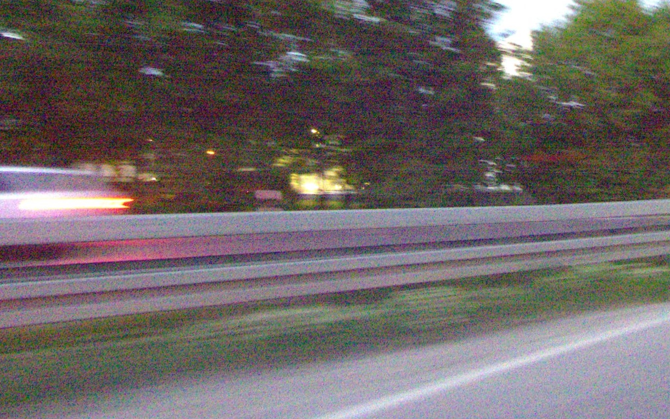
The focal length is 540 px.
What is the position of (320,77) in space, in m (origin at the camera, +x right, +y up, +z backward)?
(-0.46, 4.40, -18.72)

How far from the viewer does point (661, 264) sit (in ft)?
25.7

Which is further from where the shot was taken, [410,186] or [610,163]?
[610,163]

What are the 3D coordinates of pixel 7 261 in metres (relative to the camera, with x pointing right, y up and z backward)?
(-5.35, -0.79, -9.77)

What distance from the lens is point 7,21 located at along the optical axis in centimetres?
1401

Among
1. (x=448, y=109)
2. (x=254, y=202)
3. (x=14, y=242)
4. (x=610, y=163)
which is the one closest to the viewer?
(x=14, y=242)

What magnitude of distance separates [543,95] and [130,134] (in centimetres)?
1935

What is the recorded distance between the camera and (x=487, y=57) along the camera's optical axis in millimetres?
18546

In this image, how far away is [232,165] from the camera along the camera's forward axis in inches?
661

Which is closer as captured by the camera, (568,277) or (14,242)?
(14,242)

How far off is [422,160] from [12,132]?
12885mm

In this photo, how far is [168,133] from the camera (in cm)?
1700

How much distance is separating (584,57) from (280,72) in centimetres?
1276

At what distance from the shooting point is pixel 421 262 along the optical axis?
5.62 meters

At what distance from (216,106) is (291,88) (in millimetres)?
2442

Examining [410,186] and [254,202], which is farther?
[410,186]

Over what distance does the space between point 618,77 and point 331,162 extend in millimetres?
18345

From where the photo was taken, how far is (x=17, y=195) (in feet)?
32.8

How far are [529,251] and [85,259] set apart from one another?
7549mm

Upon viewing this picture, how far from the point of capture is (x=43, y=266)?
30.2 feet

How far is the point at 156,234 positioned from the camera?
4.88 metres

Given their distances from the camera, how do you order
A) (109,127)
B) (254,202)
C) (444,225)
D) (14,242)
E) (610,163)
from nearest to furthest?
(14,242)
(444,225)
(109,127)
(254,202)
(610,163)

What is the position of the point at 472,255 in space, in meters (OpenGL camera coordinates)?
(1.51, -0.48, -5.86)
